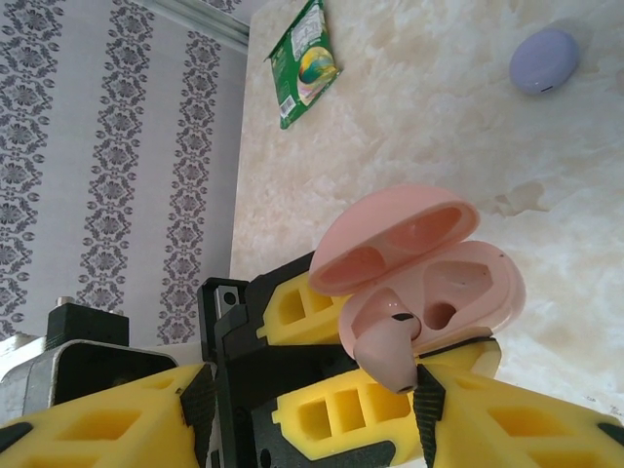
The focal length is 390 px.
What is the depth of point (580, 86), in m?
0.299
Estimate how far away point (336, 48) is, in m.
0.540
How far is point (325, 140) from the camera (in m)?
0.538
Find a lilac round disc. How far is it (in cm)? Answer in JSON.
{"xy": [544, 60], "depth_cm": 30.3}
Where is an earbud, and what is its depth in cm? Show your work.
Location: (382, 350)
Opposite edges: (383, 385), (389, 317)
Span in pixels = √((389 − 383)² + (385 − 317)²) = 68 px
True span ≈ 1.6 cm
Depth = focal length × true span / span in pixels = 390 × 1.6 / 68 = 9.2 cm
